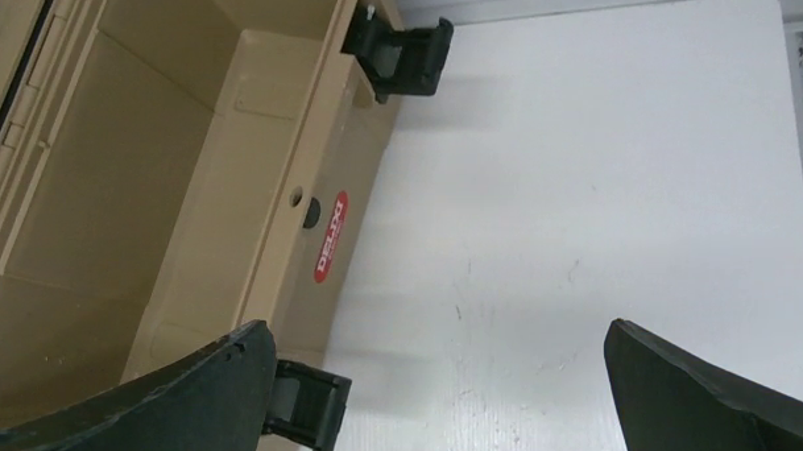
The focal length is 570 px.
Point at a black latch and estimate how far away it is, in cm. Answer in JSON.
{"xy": [401, 54], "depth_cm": 41.6}
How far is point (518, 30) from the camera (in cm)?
55.1
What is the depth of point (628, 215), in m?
0.491
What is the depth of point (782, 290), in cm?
45.4
